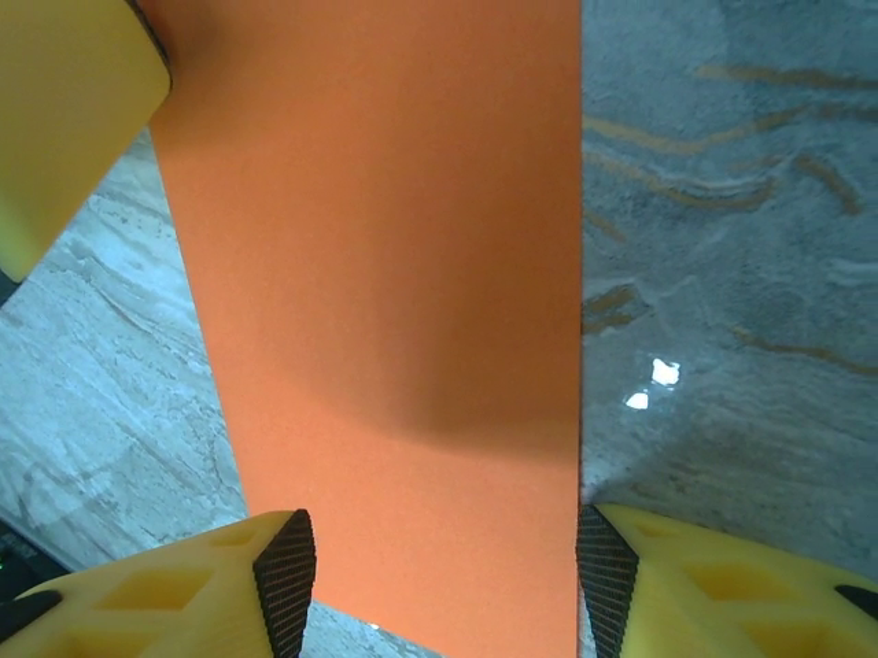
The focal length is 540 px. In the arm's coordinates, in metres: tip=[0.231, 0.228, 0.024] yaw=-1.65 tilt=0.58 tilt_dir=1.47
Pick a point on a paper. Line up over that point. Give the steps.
Paper: pixel (398, 274)
Where the gripper would land: (485, 486)
Gap right in the picture ~ -0.017 m
Gap up in the picture ~ 0.041 m
Picture right, in the arm's axes = (cos(yaw), sin(yaw)) = (cos(-1.65), sin(-1.65)) = (-0.079, -0.997)
Picture up, in the arm's axes = (-sin(yaw), cos(yaw)) = (0.997, -0.079)
Move = gap right * picture right + gap up * picture up = -0.017 * (-0.079, -0.997) + 0.041 * (0.997, -0.079) = (0.042, 0.014) m
Target = tip + move = (0.231, 0.228) + (0.042, 0.014) = (0.273, 0.242) m
Distance to move = sqrt(0.042**2 + 0.014**2) = 0.044 m
Lined up before moving (within 0.02 m)? 0.044 >= 0.02, so no
